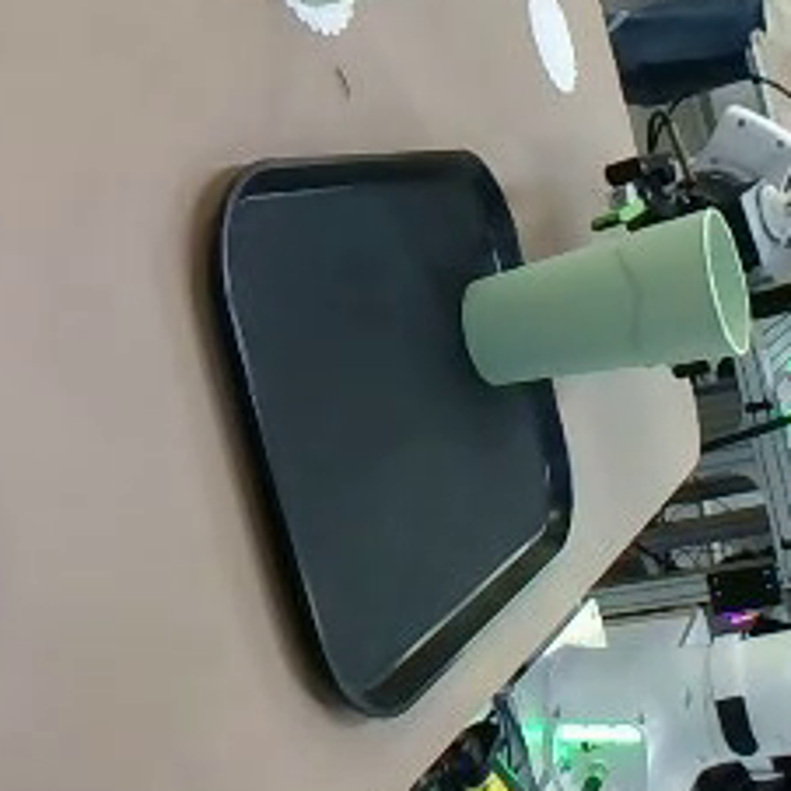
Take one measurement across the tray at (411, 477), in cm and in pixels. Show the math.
True size ≈ 26.2 cm
Opposite edges: (340, 160), (455, 654)
Size in pixels = √((455 − 340)² + (654 − 160)²) = 507 px
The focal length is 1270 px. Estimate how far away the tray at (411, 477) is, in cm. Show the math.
Depth = focal length × true size ÷ size in pixels = 1270 × 26.2 ÷ 507 = 65.6 cm
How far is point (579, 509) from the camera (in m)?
0.90
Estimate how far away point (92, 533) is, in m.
0.42
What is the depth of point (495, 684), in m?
0.71
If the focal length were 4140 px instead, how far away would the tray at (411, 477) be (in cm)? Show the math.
Depth = focal length × true size ÷ size in pixels = 4140 × 26.2 ÷ 507 = 213.9 cm
